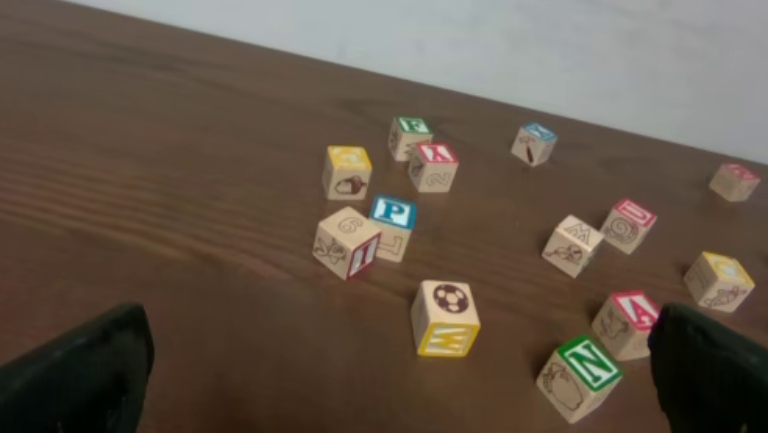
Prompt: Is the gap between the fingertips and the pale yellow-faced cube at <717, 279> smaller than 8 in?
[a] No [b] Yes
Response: [a]

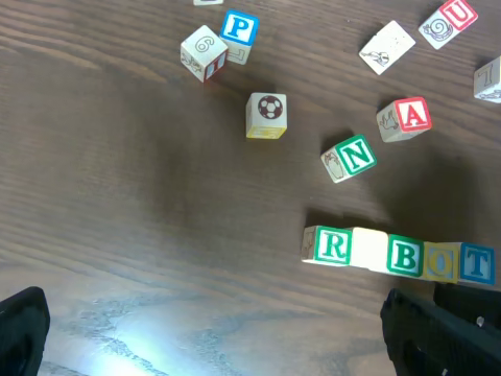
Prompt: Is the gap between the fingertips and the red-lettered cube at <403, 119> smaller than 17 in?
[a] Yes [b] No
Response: [a]

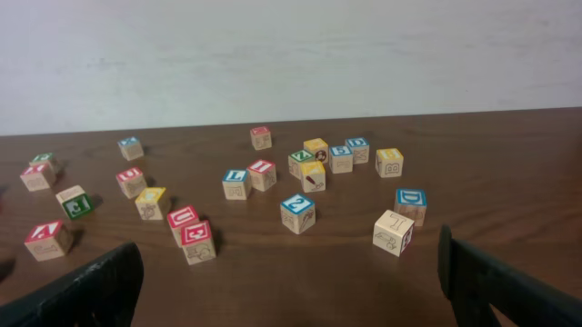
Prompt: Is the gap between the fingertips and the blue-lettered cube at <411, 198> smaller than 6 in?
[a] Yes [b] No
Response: [b]

